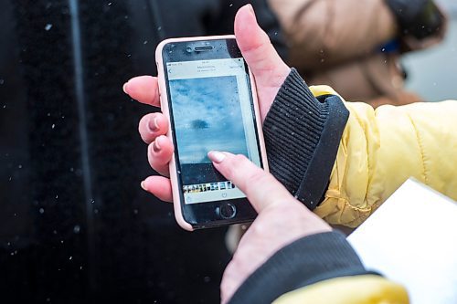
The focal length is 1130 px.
Tell me the actual length of the black sleeve cuff located at (303, 138).
Approx. 10.3 cm
Length of the smartphone?
Approx. 13.7 cm
What's the grasp width for the smartphone?
Approx. 6.6 cm
